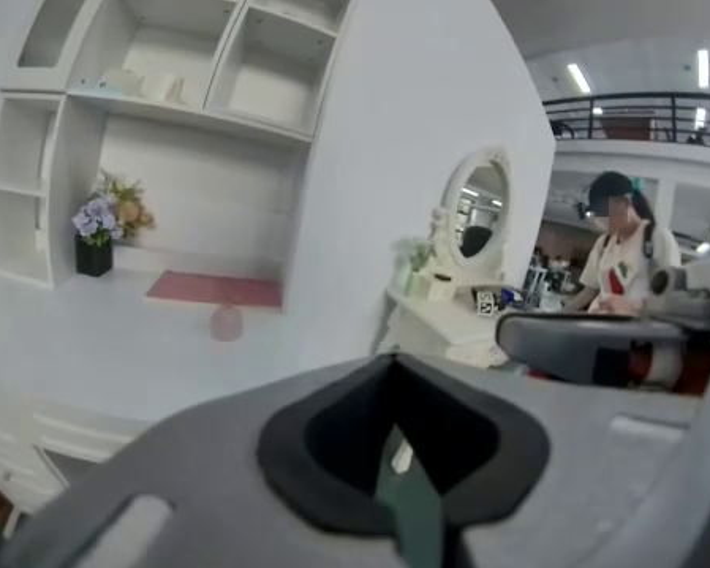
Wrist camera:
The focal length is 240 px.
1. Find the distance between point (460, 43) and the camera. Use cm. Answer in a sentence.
Point (460, 43) has a depth from the camera of 76.0 centimetres.
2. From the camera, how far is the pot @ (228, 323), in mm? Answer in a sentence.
The distance from the camera to the pot @ (228, 323) is 566 millimetres.
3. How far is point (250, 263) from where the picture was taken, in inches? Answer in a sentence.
The distance from the camera to point (250, 263) is 33.7 inches.
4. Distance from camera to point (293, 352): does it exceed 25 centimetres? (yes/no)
Yes.
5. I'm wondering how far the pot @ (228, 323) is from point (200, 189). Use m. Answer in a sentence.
Between point (200, 189) and the pot @ (228, 323), the distance is 0.478 metres.
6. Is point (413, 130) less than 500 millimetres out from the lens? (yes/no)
No.
